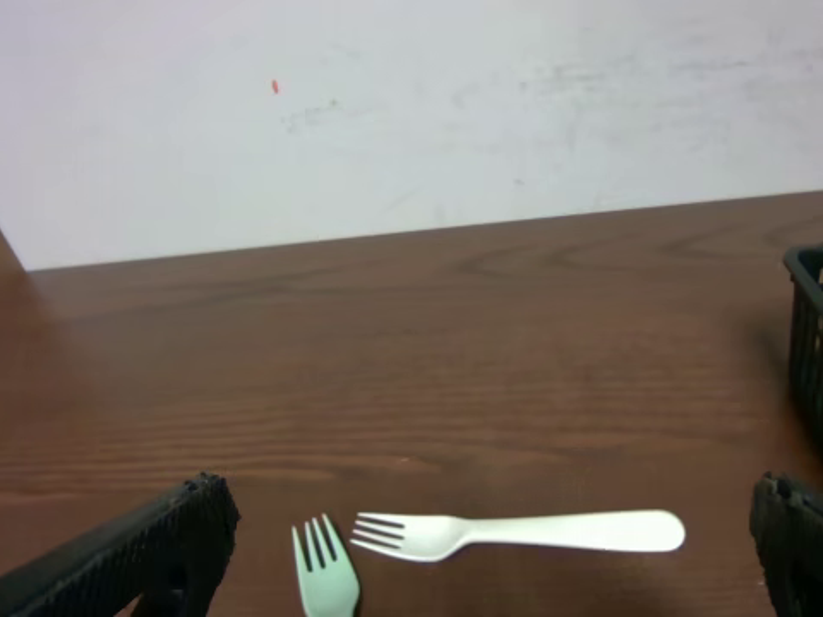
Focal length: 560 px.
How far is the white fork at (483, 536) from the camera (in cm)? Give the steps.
True span ≈ 16.1 cm
Endpoints: (359, 537), (683, 535)
Apparent span = √((683 − 359)² + (537 − 535)²) = 324 px
Depth = focal length × true span / apparent span = 560 × 16.1 / 324 = 27.8 cm
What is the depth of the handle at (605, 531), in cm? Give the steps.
True span ≈ 10.5 cm
Endpoints: (468, 531), (683, 531)
Apparent span = 683 − 468 = 215 px
Depth = focal length × true span / apparent span = 560 × 10.5 / 215 = 27.3 cm
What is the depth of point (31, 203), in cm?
57.7
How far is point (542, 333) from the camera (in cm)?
42.5
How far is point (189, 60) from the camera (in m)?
0.504
